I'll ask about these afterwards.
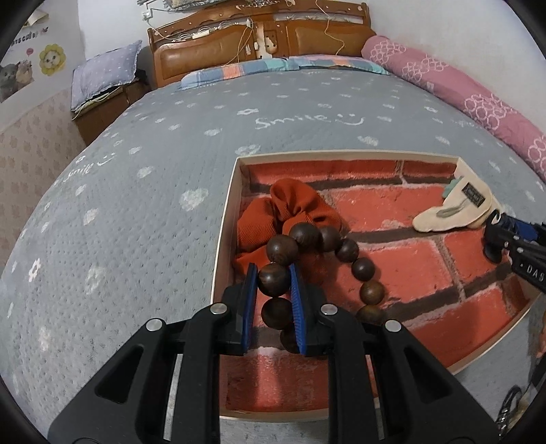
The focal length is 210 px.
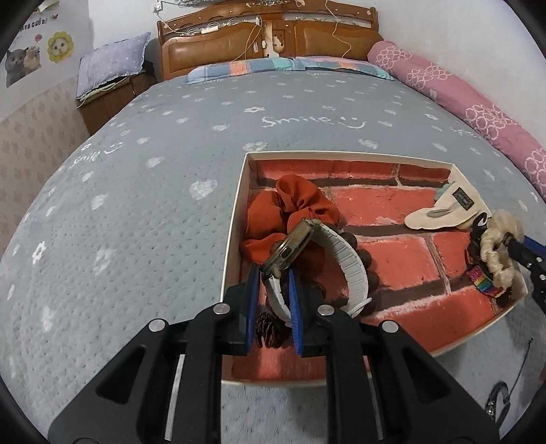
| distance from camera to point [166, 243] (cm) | 20.5 |
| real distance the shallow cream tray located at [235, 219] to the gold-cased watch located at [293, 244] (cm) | 8.3 |
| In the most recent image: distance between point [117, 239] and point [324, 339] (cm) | 25.5 |
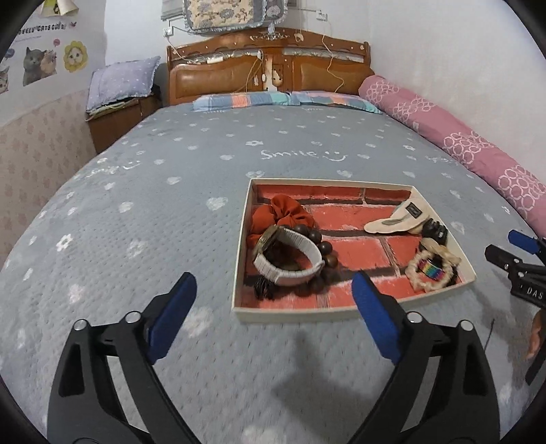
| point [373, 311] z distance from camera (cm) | 8.2 |
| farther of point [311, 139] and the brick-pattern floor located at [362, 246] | point [311, 139] |
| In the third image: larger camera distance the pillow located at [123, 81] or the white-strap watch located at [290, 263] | pillow |
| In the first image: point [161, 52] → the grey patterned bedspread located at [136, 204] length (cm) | 159.5 |
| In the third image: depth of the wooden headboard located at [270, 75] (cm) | 139.3 |
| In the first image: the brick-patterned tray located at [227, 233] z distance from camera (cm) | 16.3 |
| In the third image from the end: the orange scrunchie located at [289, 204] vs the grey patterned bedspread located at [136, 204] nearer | orange scrunchie |
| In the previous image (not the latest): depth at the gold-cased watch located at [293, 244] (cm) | 10.9 |
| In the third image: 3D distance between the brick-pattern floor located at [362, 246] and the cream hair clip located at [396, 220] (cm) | 8.3 |
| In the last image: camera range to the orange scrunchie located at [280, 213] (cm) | 29.5 |
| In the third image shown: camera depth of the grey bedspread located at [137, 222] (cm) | 31.7 |
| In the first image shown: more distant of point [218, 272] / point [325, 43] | point [325, 43] |
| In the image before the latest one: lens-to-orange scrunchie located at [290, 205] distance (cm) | 19.5 |
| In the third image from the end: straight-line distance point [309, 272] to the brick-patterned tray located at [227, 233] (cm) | 7.1 |
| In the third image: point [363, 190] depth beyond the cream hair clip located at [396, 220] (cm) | 6.8 |
